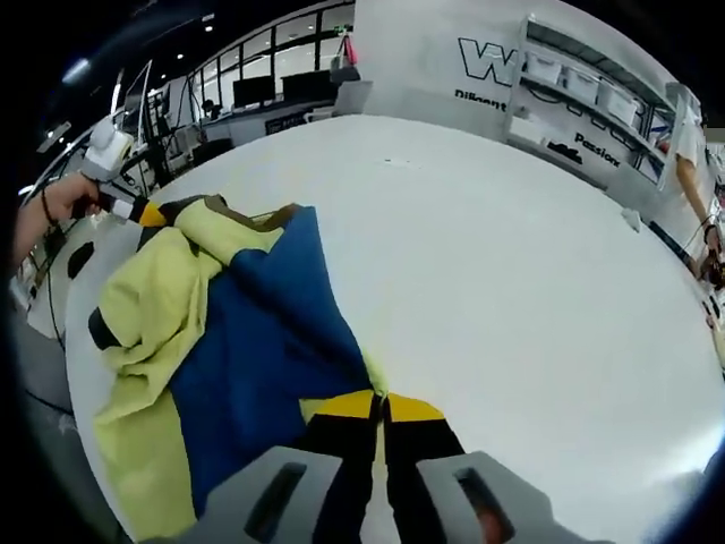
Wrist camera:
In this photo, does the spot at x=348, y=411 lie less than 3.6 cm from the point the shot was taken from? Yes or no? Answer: no
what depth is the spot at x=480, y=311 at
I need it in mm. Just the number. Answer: 172
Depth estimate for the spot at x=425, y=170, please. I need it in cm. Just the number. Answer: 36.9
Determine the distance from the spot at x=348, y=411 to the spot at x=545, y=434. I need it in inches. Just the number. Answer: 5.2
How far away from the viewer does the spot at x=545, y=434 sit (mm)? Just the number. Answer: 102
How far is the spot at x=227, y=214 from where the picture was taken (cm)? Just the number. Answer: 18.9
